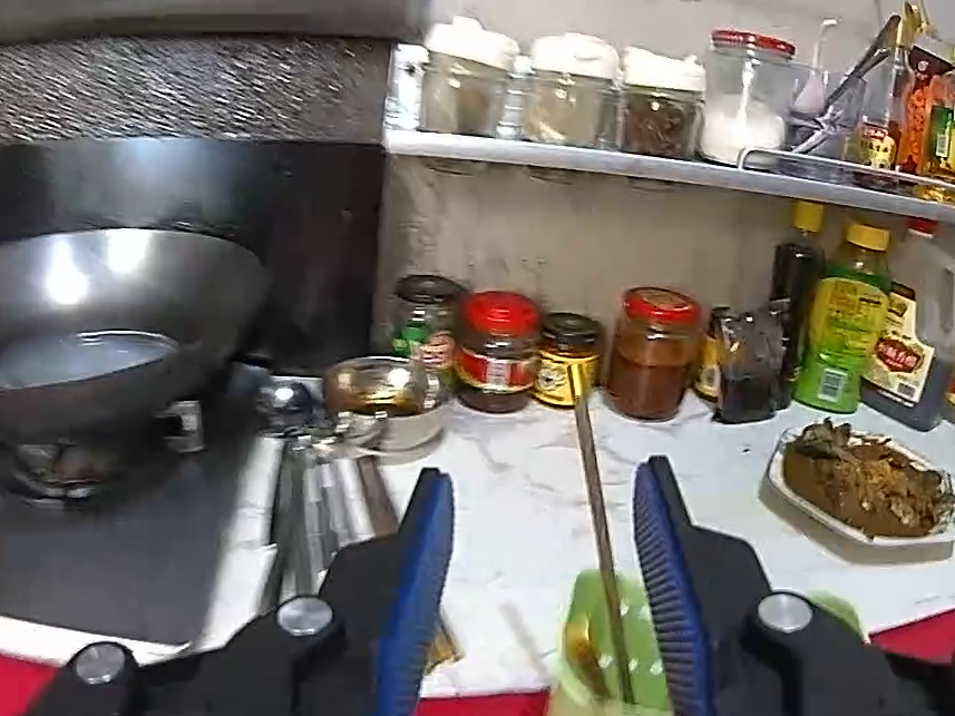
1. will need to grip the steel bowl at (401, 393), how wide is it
10.9 cm
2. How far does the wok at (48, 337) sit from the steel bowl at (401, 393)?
36.2 cm
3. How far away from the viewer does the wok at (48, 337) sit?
54.0 cm
